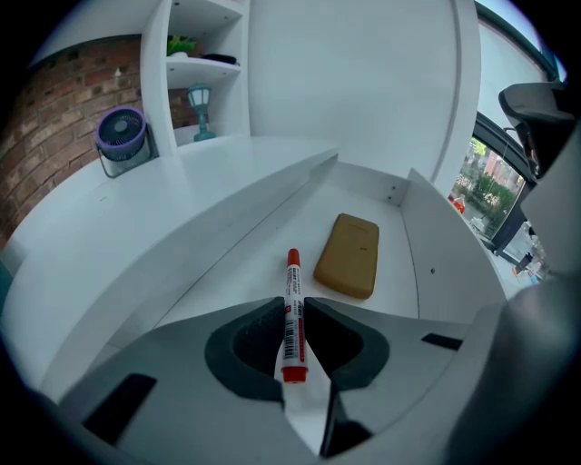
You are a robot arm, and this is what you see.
The flat brown case at 349,255 lies at roughly 7.0 inches from the camera.
Going straight from the flat brown case at 349,255 to the red-capped white marker at 293,304 covers 4.4 inches.
Measured in 3D, the distance from point 217,300 to point 303,159 is 7.1 inches.
The red-capped white marker at 293,304 is at a depth of 4.0 inches.
Seen from the camera, point 303,159 lies at a depth of 4.9 inches.
Judging by eye, point 217,300 is 5.4 inches from the camera.
